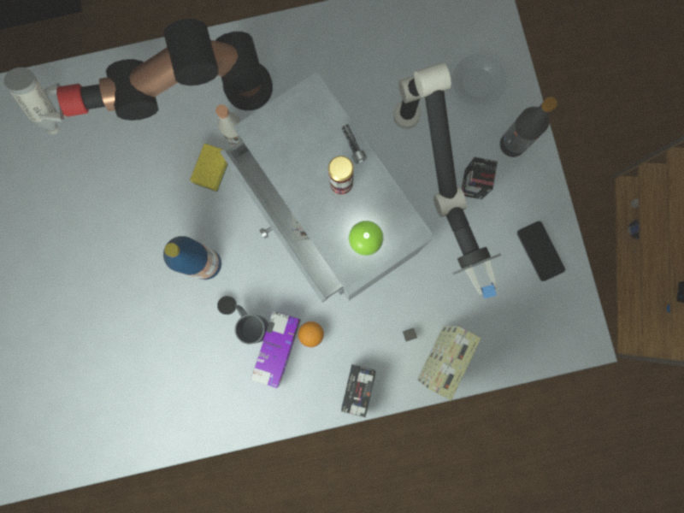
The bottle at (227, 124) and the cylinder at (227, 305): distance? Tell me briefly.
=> 48 centimeters or so.
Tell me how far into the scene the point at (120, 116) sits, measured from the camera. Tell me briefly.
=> Close to 144 centimeters.
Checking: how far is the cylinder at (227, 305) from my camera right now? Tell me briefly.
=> Somewhere near 153 centimeters.
